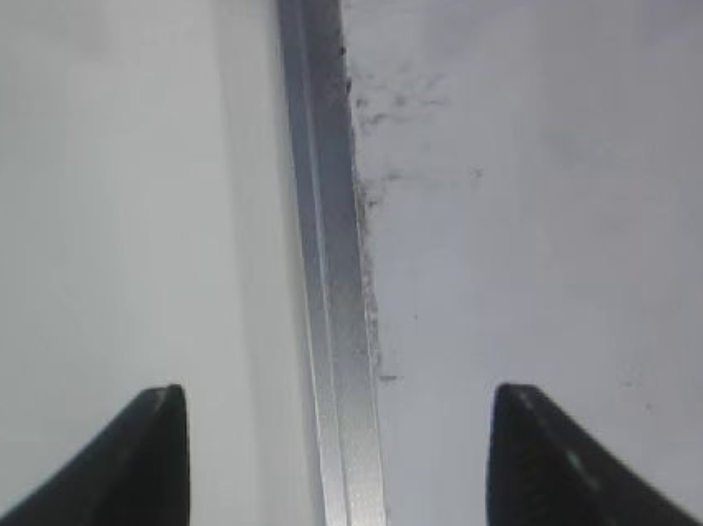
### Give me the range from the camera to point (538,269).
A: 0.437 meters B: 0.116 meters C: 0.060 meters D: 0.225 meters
D: 0.225 meters

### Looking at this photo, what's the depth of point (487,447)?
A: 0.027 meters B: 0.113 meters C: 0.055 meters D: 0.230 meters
D: 0.230 meters

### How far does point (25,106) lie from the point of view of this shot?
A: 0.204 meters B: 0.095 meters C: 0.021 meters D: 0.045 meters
A: 0.204 meters

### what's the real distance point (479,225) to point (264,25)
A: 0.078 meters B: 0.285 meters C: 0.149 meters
A: 0.078 meters

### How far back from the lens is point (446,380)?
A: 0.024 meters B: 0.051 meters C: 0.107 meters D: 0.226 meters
D: 0.226 meters

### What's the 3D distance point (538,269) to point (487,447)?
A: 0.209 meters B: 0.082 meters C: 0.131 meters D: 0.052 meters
D: 0.052 meters

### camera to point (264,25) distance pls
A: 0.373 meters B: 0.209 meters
B: 0.209 meters

